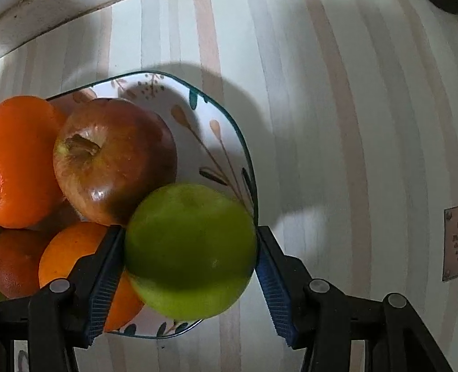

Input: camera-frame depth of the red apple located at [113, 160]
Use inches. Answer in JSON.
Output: {"answer_in": 4.4}
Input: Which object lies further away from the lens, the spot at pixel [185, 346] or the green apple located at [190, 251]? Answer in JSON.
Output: {"answer": "spot at pixel [185, 346]"}
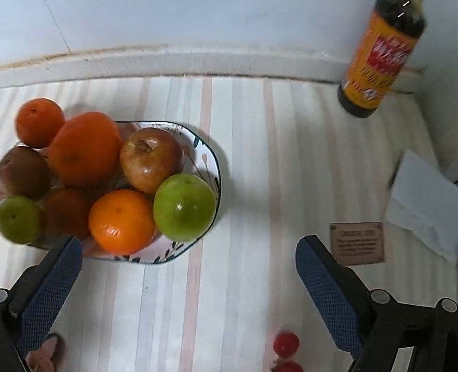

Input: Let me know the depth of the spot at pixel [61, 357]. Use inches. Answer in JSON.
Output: {"answer_in": 8.8}
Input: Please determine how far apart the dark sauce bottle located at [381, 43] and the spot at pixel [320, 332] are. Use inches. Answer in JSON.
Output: {"answer_in": 12.1}
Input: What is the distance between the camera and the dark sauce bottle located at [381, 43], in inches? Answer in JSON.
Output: {"answer_in": 9.5}
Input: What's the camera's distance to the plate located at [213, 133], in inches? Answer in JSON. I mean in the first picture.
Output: {"answer_in": 5.8}
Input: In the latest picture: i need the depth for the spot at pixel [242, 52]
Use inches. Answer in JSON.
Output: {"answer_in": 13.1}
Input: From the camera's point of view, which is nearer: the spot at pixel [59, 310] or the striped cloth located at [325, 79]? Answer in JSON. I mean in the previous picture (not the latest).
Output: {"answer": "spot at pixel [59, 310]"}
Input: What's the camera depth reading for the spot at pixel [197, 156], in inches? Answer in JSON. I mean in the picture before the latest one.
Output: {"answer_in": 6.2}
